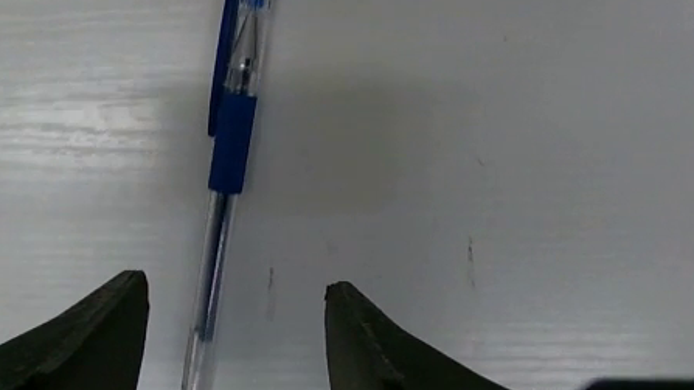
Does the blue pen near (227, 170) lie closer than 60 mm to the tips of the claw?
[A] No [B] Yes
[B]
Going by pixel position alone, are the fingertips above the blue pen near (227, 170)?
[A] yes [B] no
[B]
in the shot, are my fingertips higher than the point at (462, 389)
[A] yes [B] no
[A]
